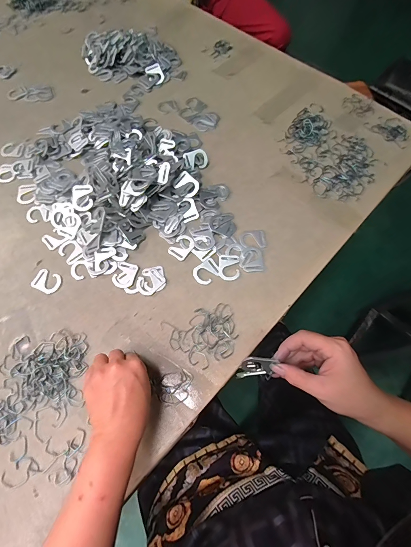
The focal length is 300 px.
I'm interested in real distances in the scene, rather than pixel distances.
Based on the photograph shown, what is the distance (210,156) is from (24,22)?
67.5 centimetres

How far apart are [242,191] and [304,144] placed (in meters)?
0.173

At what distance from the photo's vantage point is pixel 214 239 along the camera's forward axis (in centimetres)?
50.7

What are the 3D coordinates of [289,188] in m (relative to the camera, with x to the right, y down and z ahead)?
(0.158, -0.160, 0.561)

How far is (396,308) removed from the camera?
119.1 cm

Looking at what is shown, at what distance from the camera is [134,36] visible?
27.12 inches

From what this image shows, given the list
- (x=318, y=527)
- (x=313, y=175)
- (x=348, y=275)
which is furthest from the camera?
(x=348, y=275)

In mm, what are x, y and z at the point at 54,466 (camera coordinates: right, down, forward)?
(-196, 251, 385)

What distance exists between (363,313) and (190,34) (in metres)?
1.196

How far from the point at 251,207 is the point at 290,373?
0.318 meters

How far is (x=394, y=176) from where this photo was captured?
1.887ft

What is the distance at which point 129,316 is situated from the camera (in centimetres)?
46.3

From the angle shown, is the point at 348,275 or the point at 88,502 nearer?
the point at 88,502

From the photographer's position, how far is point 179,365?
0.434 meters

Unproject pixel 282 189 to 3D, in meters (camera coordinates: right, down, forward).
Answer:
(0.144, -0.159, 0.561)

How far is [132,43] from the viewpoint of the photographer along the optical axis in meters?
0.682

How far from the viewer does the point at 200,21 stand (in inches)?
31.13

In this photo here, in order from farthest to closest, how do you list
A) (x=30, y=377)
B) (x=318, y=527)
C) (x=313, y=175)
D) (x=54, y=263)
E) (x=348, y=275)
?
(x=348, y=275) → (x=313, y=175) → (x=54, y=263) → (x=30, y=377) → (x=318, y=527)

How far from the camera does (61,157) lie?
59.0cm

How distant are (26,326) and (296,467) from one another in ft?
1.541

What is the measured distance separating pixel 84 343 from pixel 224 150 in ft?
1.459

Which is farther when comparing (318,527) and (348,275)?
(348,275)

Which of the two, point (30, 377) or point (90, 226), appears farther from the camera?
point (90, 226)
